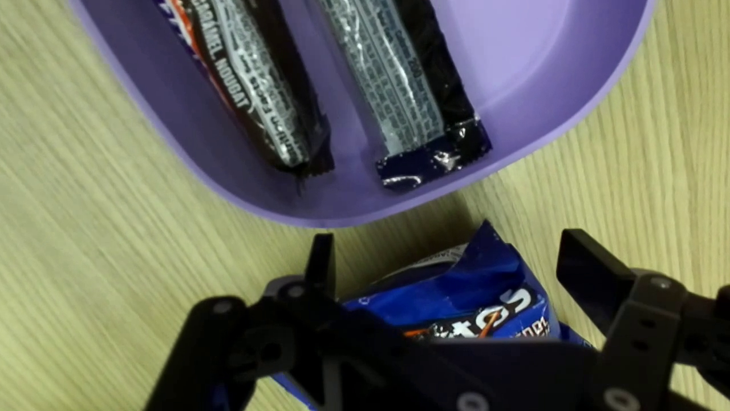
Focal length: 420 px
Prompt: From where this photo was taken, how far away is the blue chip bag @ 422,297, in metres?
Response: 0.170 m

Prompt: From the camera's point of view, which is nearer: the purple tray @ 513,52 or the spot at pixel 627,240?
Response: the purple tray @ 513,52

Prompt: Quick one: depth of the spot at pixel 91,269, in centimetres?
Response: 19.3 cm

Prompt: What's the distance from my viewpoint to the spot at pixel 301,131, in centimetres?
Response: 14.9 cm

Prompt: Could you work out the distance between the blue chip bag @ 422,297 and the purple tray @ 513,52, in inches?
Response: 4.3 in

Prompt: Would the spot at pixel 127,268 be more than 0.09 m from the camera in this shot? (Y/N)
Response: Y

